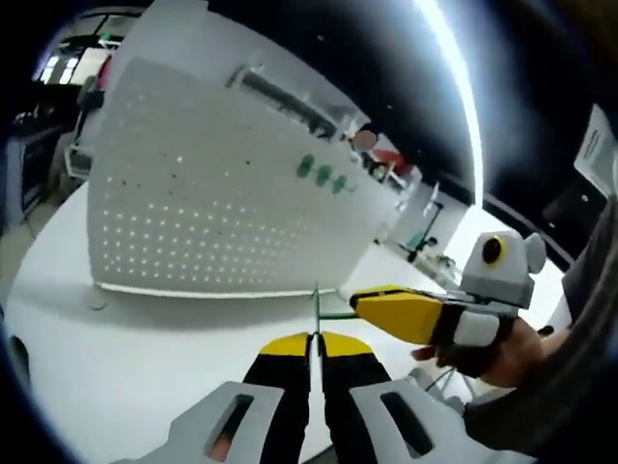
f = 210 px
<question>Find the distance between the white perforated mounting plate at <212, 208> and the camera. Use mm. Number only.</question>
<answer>299</answer>
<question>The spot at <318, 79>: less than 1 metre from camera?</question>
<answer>No</answer>
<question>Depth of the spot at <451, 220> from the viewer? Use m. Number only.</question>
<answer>4.33</answer>
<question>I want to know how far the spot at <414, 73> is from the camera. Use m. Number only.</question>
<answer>1.71</answer>
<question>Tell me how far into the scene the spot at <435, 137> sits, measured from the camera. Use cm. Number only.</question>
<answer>282</answer>
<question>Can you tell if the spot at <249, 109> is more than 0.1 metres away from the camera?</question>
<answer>Yes</answer>
